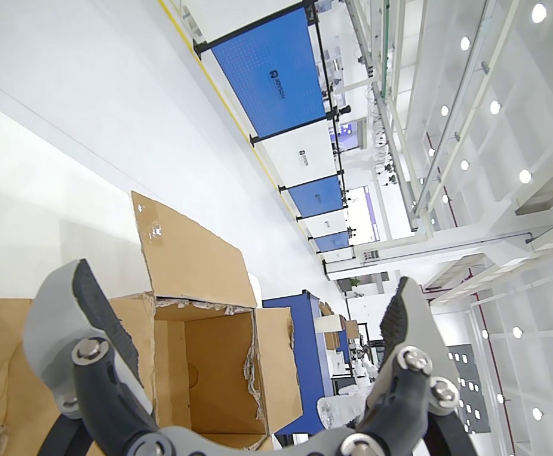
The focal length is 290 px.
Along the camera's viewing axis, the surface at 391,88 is 7.2 metres out.
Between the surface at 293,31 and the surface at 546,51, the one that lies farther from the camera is the surface at 546,51.
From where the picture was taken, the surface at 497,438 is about 6.6 metres away.
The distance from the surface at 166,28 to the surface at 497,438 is 10.5 metres.
